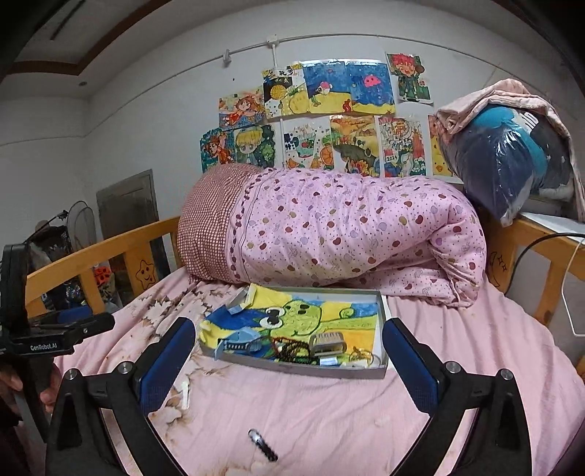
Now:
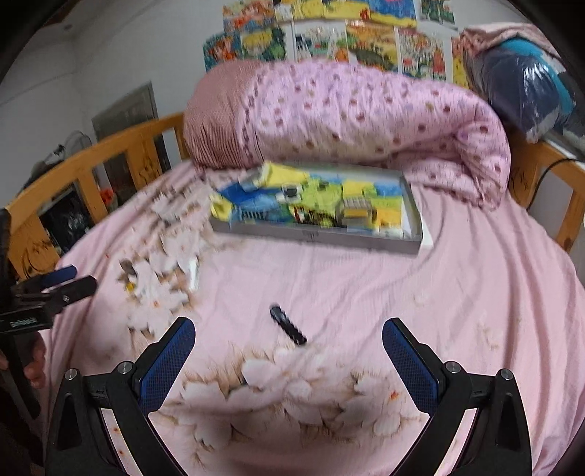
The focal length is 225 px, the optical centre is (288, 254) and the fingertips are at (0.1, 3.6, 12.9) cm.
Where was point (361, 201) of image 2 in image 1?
[333, 336]
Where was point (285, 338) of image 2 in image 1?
[261, 454]
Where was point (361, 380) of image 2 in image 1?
out of view
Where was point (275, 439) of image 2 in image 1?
out of view
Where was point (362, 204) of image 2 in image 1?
[333, 339]
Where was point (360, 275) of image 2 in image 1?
[327, 405]
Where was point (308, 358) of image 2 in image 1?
[277, 471]
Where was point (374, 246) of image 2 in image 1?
[343, 376]
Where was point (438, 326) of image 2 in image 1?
[395, 442]
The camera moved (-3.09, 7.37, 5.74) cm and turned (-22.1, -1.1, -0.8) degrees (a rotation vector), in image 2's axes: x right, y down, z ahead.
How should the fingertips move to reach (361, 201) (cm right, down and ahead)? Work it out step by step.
In image 1: (333, 336)
Lens distortion: too large to triangulate
Estimated depth: about 32.2 cm
Right of the camera: about 11.0 cm
Down from the camera: about -8.1 cm
Offset = (right, down, depth) - fingertips = (11.0, -8.1, 32.2) - (0.1, 3.6, 12.9) = (10.9, -11.7, 19.3) cm
Would the fingertips close on that exact spot? no
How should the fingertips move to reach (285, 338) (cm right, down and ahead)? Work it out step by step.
In image 1: (261, 454)
Lens distortion: too large to triangulate
Estimated depth: about 22.3 cm
Right of the camera: about -0.3 cm
Down from the camera: about 8.6 cm
Offset = (right, down, depth) - fingertips = (-0.3, 8.6, 22.3) - (0.1, 3.6, 12.9) = (-0.4, 5.0, 9.4) cm
Would the fingertips close on that exact spot? no
